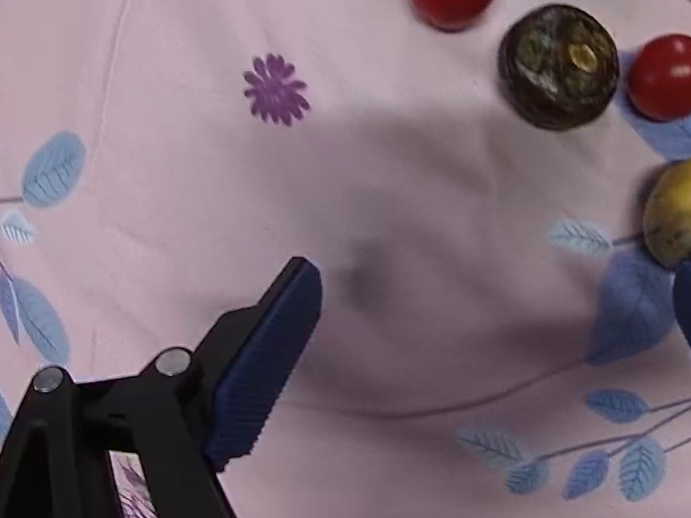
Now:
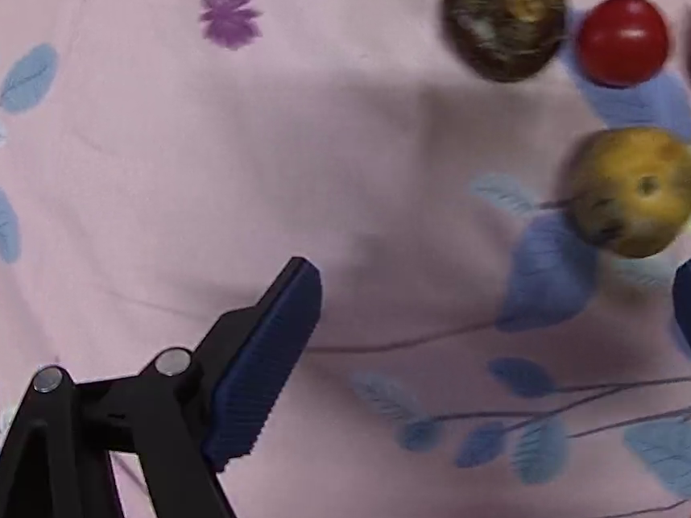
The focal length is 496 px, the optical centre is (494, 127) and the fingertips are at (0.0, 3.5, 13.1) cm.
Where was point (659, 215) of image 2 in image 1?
out of view
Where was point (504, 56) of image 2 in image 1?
[569, 107]
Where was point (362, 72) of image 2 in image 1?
[425, 135]
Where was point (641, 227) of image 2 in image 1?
out of view
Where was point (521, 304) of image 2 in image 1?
[610, 337]
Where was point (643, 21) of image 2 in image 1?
[690, 58]
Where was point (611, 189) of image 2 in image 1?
[684, 220]
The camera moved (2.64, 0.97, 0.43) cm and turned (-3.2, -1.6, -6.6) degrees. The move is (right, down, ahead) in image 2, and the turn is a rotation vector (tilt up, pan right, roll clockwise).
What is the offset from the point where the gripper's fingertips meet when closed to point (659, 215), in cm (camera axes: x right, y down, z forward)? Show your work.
In image 1: out of view, so can't triangulate
Depth by eye ≈ 14.0 cm
Right of the camera ≈ 4.9 cm
Down from the camera ≈ 2.6 cm
From the fingertips = (right, down, depth) - fingertips = (4.9, 2.6, 14.0) - (0.0, 3.5, 13.1) = (4.9, -0.9, 0.9) cm
Would the fingertips close on that exact spot? maybe
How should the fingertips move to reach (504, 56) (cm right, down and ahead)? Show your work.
In image 1: (569, 107)
Lens distortion: small
Without the rotation = (569, 107) rotated by (3.2, 1.6, 6.6) degrees = (587, 89)
Disparity in x = 587 - 504 = 83 px
Pixels from centre = 587 - 494 = 93 px
Depth = (focal length · move right - pixels from centre · move ahead) / disparity = (496 · 2.64 - 93 · 0.43) / 83 = (1309.44 - 39.99) / 83 = 1269.45 / 83 = 15.3 cm
Right of the camera = (x - centre x) · depth / focal length = (504 - 494) · 15.3 / 496 = 0.3 cm
Down from the camera = (y - centre y) · depth / focal length = (56 - 127) · 15.3 / 496 = -2.2 cm
From the fingertips = (right, down, depth) - fingertips = (0.3, -2.2, 15.3) - (0.0, 3.5, 13.1) = (0.3, -5.7, 2.2) cm
Would the fingertips close on that exact spot? no
